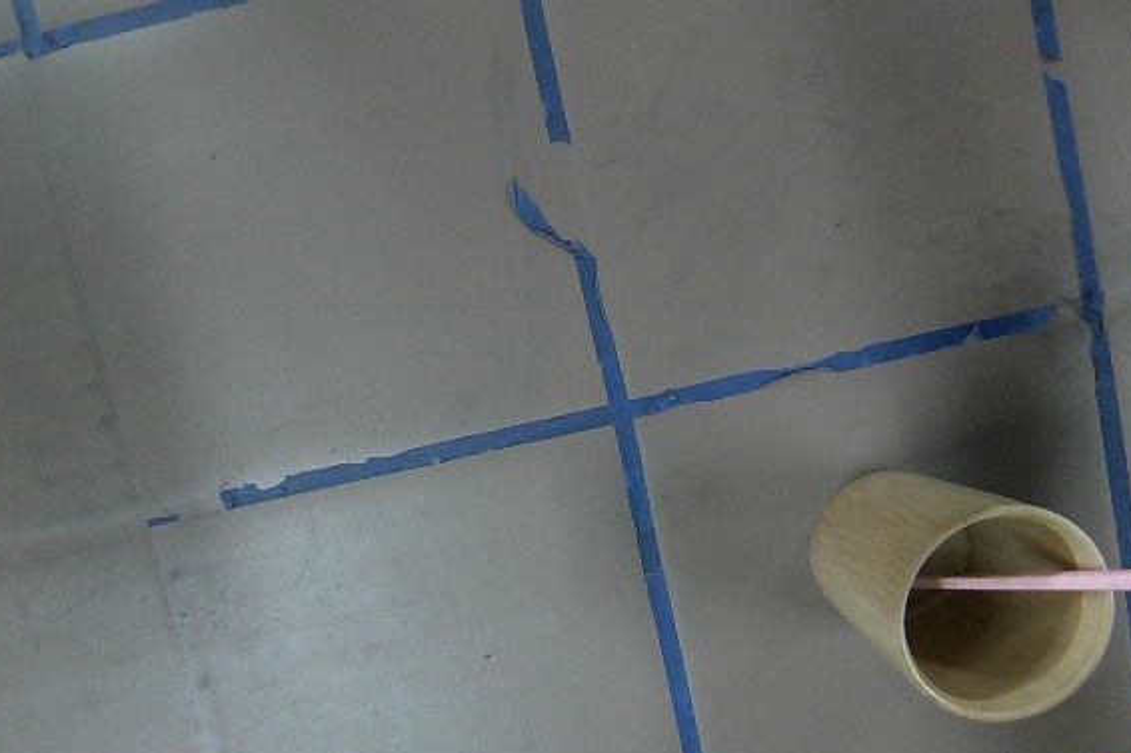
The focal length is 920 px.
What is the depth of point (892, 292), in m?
0.456
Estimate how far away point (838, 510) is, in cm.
45.2
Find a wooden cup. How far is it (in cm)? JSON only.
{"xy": [962, 620], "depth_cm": 43.5}
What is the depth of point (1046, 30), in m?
0.440
